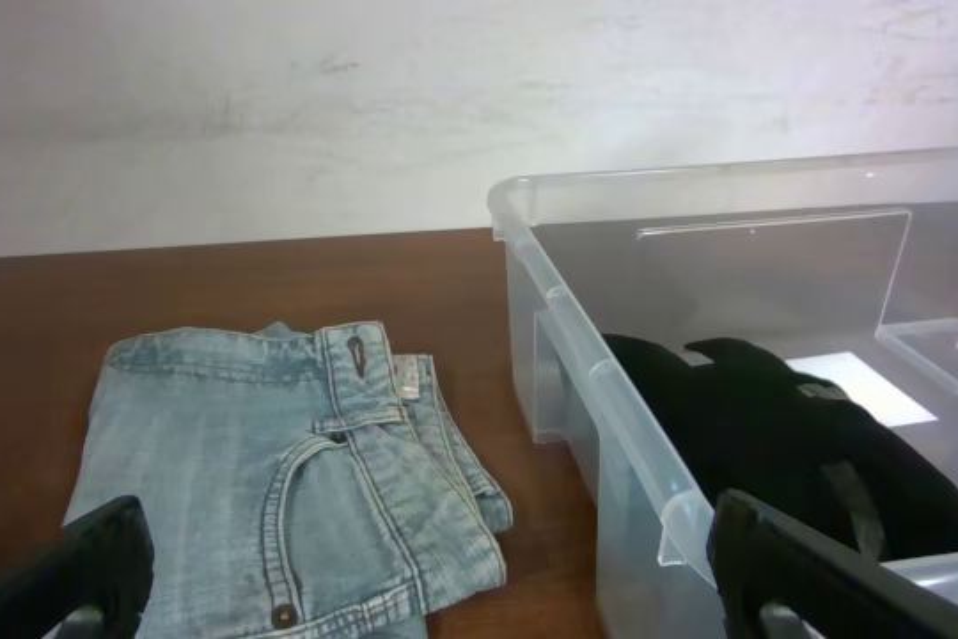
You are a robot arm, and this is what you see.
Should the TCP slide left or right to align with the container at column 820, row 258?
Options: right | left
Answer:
right
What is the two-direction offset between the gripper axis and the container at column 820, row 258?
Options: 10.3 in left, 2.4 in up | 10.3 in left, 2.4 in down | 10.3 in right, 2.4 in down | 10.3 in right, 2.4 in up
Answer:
10.3 in right, 2.4 in down
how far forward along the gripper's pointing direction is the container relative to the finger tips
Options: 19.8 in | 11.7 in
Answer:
11.7 in
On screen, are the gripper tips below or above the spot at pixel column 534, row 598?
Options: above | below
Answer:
above
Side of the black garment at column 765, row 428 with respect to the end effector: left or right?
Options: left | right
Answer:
right
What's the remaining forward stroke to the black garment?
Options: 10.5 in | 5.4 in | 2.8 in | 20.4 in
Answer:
5.4 in
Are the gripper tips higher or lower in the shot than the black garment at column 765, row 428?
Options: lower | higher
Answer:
lower
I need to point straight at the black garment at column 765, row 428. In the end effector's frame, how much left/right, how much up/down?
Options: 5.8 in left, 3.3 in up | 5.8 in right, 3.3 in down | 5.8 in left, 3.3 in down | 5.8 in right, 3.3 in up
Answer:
5.8 in right, 3.3 in down
